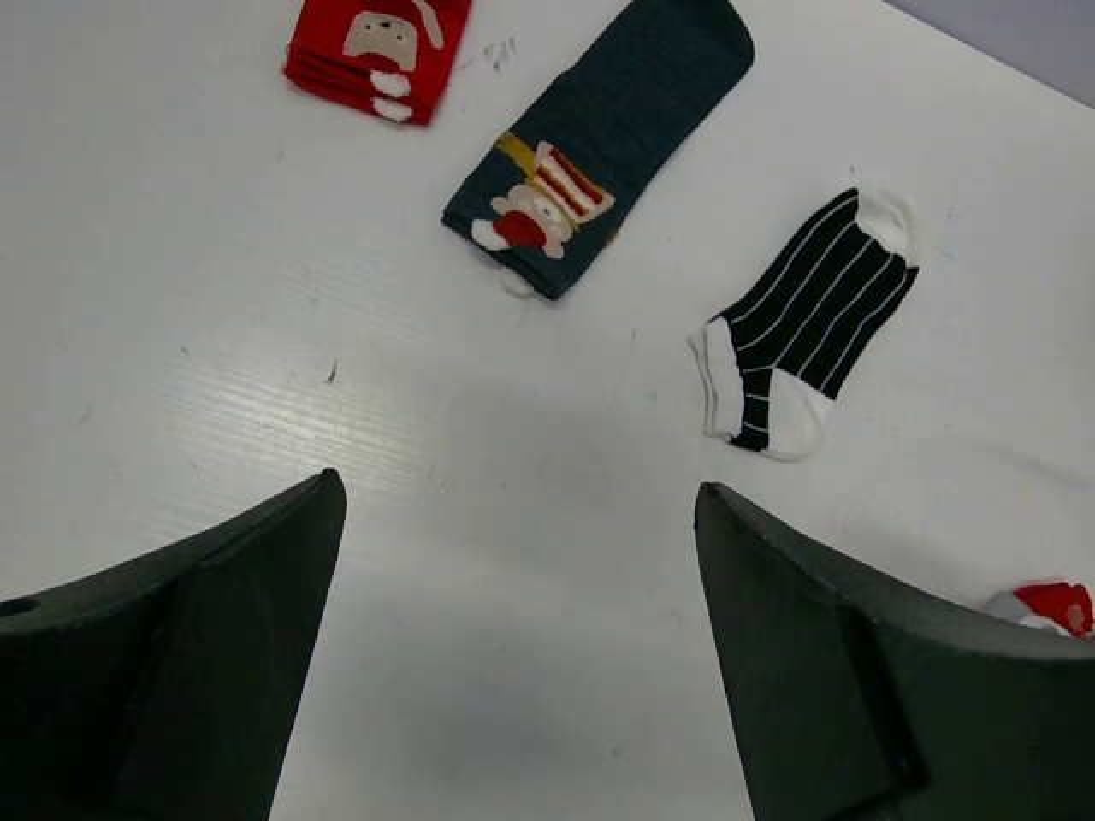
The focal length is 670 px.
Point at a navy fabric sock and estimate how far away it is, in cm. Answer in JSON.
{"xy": [553, 192], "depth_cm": 37.5}
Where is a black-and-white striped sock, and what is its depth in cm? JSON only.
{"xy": [777, 354], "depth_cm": 39.6}
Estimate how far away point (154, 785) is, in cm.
8.0
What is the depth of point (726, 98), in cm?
42.9
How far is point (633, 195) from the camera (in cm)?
39.0
